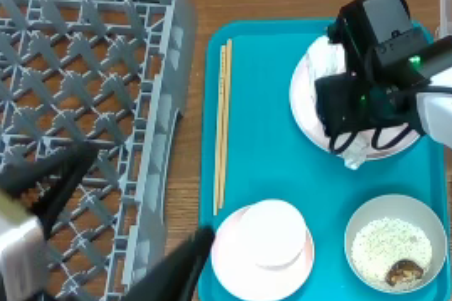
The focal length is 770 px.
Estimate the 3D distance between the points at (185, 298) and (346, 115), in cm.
45.6
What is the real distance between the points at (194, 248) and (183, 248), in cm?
0.8
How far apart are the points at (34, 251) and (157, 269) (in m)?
0.120
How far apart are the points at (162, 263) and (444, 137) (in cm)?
33.6
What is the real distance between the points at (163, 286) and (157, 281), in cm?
0.5
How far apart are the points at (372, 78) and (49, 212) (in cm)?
41.9
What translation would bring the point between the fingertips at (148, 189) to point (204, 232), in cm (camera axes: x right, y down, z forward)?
3.6, 2.4, -2.9
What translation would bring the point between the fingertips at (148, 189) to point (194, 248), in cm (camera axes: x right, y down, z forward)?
3.1, 3.2, -3.3
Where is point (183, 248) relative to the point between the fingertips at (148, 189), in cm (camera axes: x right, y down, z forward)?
2.7, 3.2, -3.9
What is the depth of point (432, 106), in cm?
64.7
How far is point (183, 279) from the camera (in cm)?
42.6
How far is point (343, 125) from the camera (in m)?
0.841
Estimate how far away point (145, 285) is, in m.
0.389
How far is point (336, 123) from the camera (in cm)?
83.9
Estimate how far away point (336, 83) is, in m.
0.839
